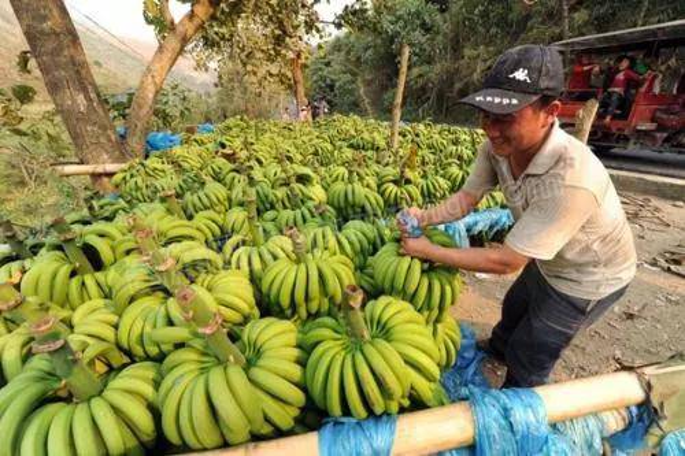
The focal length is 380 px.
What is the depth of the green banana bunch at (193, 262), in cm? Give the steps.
Edges: (164, 248), (223, 267)
Physical size ≈ 33.2 cm
Apparent size = √((223 - 164)² + (267 - 248)²) = 62 px
Distance = focal length × physical size / apparent size = 380 × 33.2 / 62 = 203.5 cm
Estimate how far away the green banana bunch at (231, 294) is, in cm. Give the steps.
Edges: (209, 273), (247, 322)
Physical size ≈ 29.4 cm
Apparent size = √((247 - 209)² + (322 - 273)²) = 62 px
Distance = focal length × physical size / apparent size = 380 × 29.4 / 62 = 180.2 cm
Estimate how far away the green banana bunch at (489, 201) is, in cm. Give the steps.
Edges: (475, 207), (505, 204)
Physical size ≈ 36.5 cm
Apparent size = √((505 - 475)² + (207 - 204)²) = 30 px
Distance = focal length × physical size / apparent size = 380 × 36.5 / 30 = 462.3 cm
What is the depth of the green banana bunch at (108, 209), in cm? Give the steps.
Edges: (88, 210), (129, 205)
Physical size ≈ 37.5 cm
Apparent size = √((129 - 88)² + (210 - 205)²) = 41 px
Distance = focal length × physical size / apparent size = 380 × 37.5 / 41 = 347.6 cm
